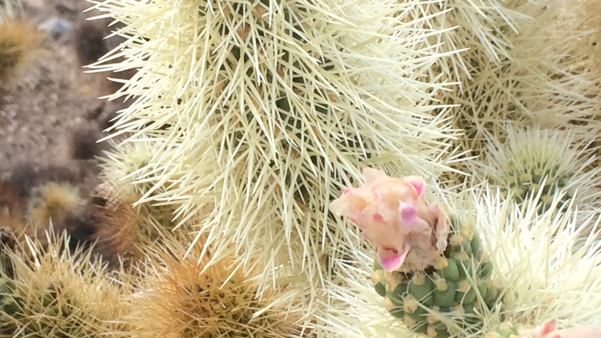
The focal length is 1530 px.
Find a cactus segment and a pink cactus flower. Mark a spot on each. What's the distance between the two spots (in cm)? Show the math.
Cactus segment: at (443, 288), depth ≈ 30.6 cm
Pink cactus flower: at (396, 219), depth ≈ 29.4 cm
Difference across the image ≈ 1.8 cm
Depth difference = 30.6 - 29.4 = 1.2 cm
Distance = √(difference across the image² + depth difference²) = √(1.8² + 1.2²) = 2.2 cm
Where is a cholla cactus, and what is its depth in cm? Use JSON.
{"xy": [262, 55], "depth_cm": 34.8}
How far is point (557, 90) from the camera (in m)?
0.458
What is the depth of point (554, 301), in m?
0.312
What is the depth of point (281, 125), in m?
0.349
